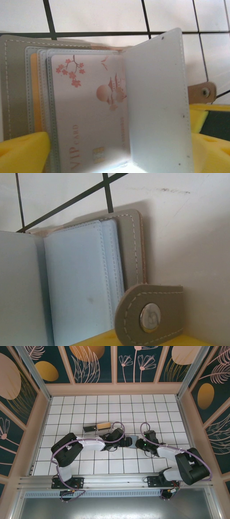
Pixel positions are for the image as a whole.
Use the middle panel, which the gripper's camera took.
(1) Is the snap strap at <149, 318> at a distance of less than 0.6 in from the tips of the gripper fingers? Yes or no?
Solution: No.
